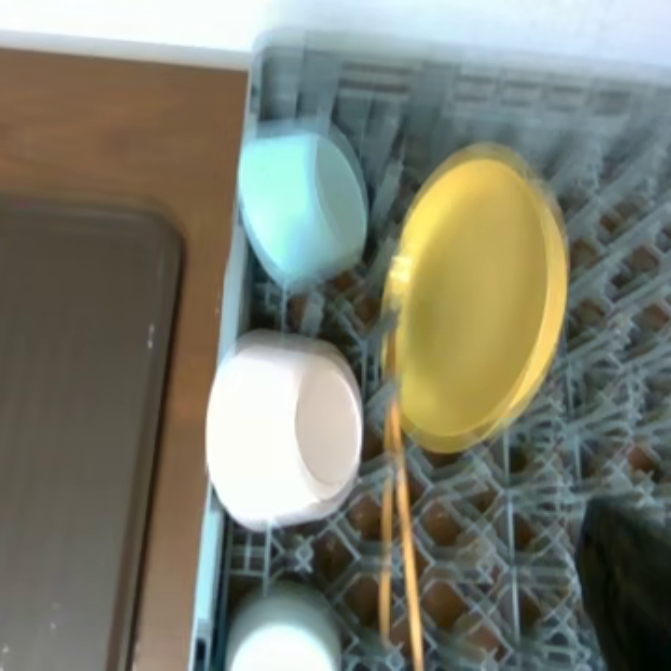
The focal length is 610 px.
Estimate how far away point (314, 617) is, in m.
0.356
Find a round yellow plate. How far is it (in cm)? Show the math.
Pixel: (478, 278)
Edge pixels: (477, 146), (477, 438)
Size in the image = 438 - 146 = 292 px
Real size ≈ 18.5 cm
Depth = focal length * real size / size in the image = 610 * 18.5 / 292 = 38.6 cm
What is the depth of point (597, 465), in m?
0.455
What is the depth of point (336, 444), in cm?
37.8
